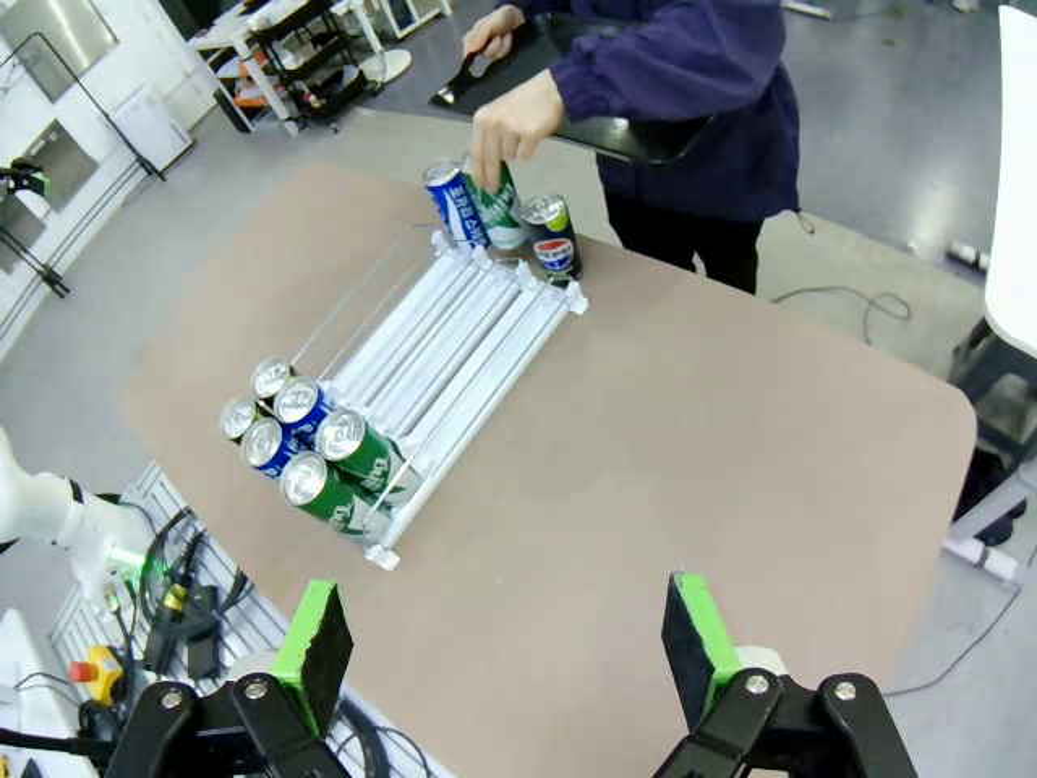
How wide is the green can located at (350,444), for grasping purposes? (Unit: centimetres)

5.2 cm

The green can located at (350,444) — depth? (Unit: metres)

0.513 m

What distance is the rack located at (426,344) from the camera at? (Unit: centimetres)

71.9 cm

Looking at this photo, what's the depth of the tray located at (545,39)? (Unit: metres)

0.751 m

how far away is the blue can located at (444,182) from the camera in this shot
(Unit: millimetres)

677 mm

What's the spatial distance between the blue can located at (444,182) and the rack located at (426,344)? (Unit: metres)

0.201 m

